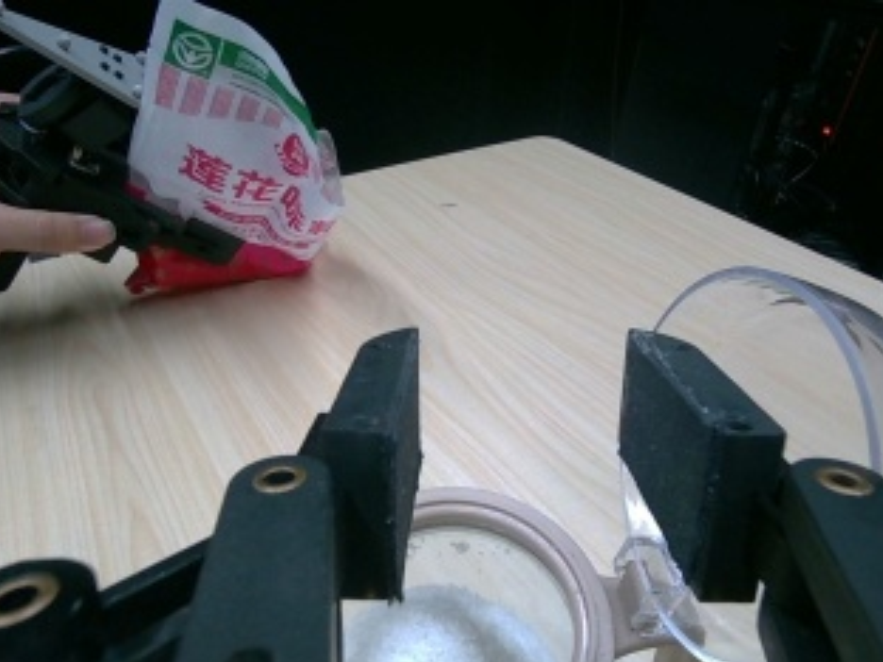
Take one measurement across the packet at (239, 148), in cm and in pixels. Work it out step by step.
Physical size ≈ 11.3 cm
Edges: (131, 146), (335, 150)
Size in pixels = √((335 - 131)² + (150 - 146)²) = 204 px
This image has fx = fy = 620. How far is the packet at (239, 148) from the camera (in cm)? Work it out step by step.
Depth = focal length · physical size / size in pixels = 620 · 11.3 / 204 = 34.3 cm
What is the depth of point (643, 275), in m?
0.473
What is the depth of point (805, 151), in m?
1.838
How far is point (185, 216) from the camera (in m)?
0.365
